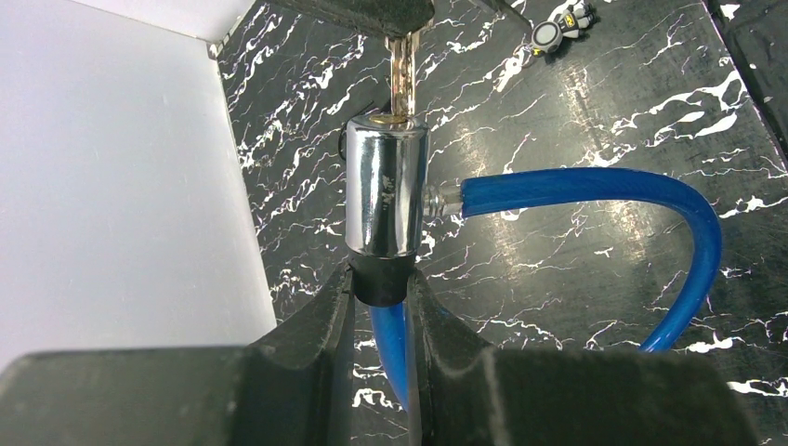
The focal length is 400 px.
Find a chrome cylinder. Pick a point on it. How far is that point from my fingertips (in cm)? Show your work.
Where the fingertips would meet: at (380, 274), depth ≈ 14.9 cm
Chrome cylinder: at (387, 138), depth ≈ 10.7 cm
Ahead = object depth - fingertip depth = 10.7 - 14.9 = -4.2 cm
Right of the fingertips ≈ 0.2 cm
Down from the fingertips ≈ -4.1 cm
Straight-line distance = sqrt(ahead^2 + right^2 + down^2) = sqrt((-4.2)^2 + 0.2^2 + (-4.1)^2) = 5.9 cm
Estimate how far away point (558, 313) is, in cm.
39.2
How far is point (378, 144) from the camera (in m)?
0.108
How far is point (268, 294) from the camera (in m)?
0.752
